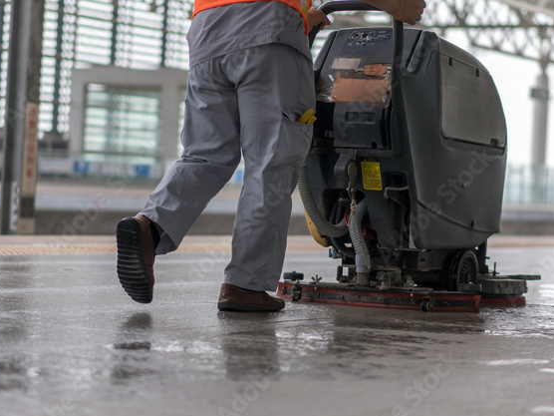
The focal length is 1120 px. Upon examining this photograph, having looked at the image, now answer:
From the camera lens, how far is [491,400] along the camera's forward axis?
8.19 ft

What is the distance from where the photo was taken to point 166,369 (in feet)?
9.08

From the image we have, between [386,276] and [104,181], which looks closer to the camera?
[386,276]

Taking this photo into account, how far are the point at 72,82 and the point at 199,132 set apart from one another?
27.2m

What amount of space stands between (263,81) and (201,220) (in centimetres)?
1562

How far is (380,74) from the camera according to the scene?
15.6 feet

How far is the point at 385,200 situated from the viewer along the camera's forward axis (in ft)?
15.7

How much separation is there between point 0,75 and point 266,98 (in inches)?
1197

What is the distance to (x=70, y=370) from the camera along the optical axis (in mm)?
2690

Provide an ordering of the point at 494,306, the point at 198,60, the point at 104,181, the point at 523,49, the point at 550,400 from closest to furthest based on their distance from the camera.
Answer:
the point at 550,400
the point at 198,60
the point at 494,306
the point at 104,181
the point at 523,49

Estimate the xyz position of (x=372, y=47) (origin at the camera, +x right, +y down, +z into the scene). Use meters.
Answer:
(0.42, -0.70, 4.89)

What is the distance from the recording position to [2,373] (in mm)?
2616

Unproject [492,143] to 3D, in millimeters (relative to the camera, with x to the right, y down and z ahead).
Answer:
(1025, -308, 5284)

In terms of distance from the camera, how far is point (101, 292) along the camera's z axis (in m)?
5.14

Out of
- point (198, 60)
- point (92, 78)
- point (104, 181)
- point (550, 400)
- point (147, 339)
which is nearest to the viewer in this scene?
point (550, 400)

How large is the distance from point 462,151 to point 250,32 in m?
1.25

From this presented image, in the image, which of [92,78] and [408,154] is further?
[92,78]

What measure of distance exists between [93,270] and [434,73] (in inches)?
113

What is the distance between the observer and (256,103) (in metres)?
4.24

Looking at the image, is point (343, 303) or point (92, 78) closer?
point (343, 303)

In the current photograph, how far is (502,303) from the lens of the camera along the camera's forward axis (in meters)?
5.37

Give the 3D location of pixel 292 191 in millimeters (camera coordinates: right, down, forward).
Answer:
(60, -66, 4352)

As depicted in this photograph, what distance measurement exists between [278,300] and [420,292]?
27.7 inches
